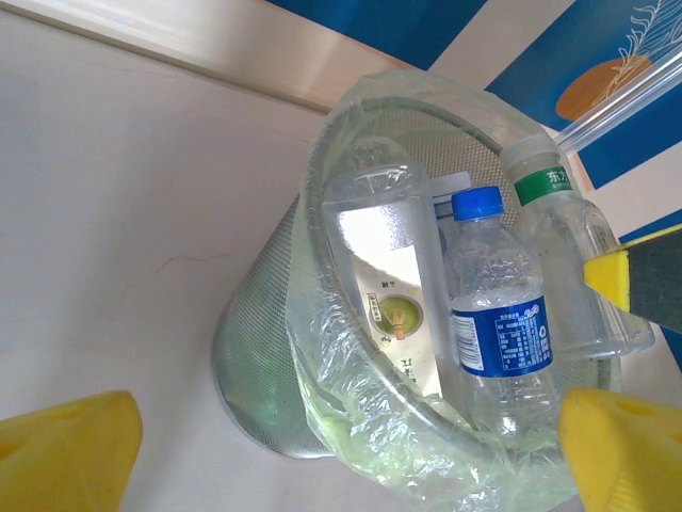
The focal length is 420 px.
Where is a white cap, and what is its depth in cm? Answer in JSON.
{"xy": [536, 144], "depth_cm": 32.2}
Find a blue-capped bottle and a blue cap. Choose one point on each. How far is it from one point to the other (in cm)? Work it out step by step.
Blue-capped bottle: pixel (503, 340), depth ≈ 24.1 cm
Blue cap: pixel (482, 202), depth ≈ 25.7 cm
Gap across the image ≈ 8.2 cm
Depth gap = 25.7 - 24.1 = 1.6 cm
Total distance = sqrt(gap across the image^2 + depth gap^2) = sqrt(8.2^2 + 1.6^2) = 8.4 cm
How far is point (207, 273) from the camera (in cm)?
47.7
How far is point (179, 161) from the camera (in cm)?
52.5
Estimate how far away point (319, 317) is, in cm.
21.7
